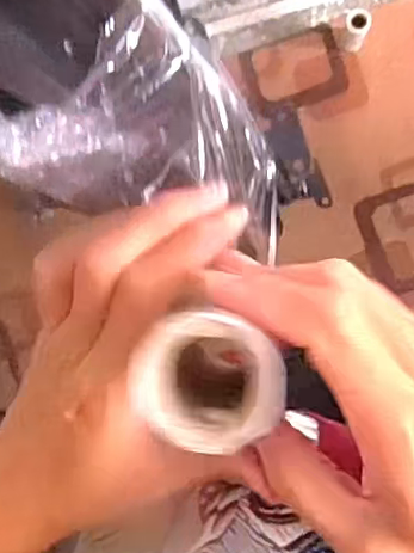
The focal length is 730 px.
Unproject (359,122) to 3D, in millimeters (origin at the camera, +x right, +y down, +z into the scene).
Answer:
(269, -271, 1265)

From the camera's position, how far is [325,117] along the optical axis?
1.26 meters

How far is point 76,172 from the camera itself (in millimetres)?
206

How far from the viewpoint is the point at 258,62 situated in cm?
128.7

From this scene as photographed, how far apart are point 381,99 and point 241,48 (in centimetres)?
26.6

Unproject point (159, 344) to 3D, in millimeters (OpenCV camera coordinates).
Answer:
(-12, 17, 184)

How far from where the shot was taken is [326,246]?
1.24 meters

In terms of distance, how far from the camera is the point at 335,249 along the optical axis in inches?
49.19

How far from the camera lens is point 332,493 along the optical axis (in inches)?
8.15

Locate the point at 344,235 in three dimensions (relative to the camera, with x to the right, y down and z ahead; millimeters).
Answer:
(239, -71, 1254)

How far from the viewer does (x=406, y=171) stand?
1.25m

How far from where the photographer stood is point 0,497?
0.867 ft

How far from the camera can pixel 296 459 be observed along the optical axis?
0.21 m

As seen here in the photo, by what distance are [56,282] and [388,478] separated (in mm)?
115
